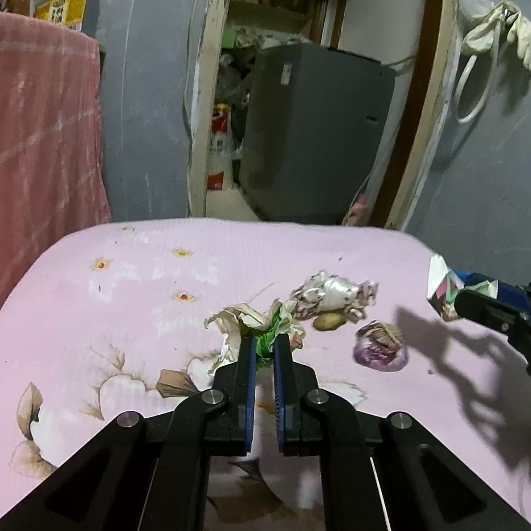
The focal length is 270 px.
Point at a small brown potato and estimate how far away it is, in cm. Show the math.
Pixel: (329, 322)
Endpoints: (312, 321), (346, 321)
Apparent size = 346 - 312 = 34 px
Real size: about 2.5 cm
Depth = focal length * real size / apparent size = 270 * 2.5 / 34 = 19.9 cm
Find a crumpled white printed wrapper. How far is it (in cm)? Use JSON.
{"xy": [333, 292], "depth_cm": 19.2}
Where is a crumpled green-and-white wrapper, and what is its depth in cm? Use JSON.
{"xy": [270, 325], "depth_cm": 12.6}
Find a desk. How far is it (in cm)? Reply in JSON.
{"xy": [134, 293], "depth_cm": 17.6}
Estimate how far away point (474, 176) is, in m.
0.661
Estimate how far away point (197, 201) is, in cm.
66.5
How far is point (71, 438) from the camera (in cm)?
9.0
